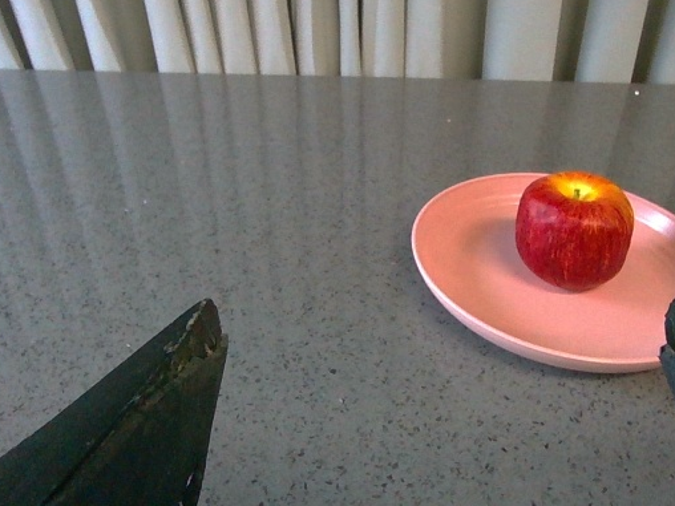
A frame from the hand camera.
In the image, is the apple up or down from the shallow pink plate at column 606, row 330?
Up
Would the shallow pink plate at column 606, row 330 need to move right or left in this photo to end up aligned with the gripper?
Left
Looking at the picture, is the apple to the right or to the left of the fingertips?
Right
